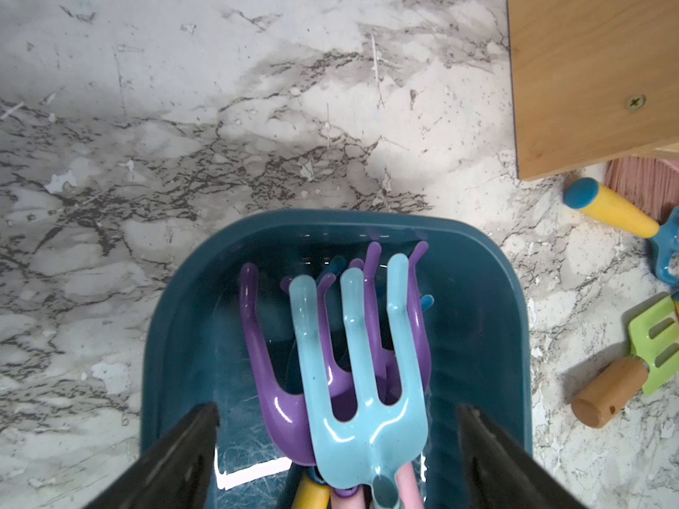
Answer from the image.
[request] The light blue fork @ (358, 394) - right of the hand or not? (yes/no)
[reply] Yes.
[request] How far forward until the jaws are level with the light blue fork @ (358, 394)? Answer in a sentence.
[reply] Projected onto the approach axis, the distance from the fingertips to the light blue fork @ (358, 394) comes to 2.5 centimeters.
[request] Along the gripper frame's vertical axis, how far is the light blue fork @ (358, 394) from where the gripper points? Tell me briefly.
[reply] It's 2.0 centimeters down in the gripper's frame.
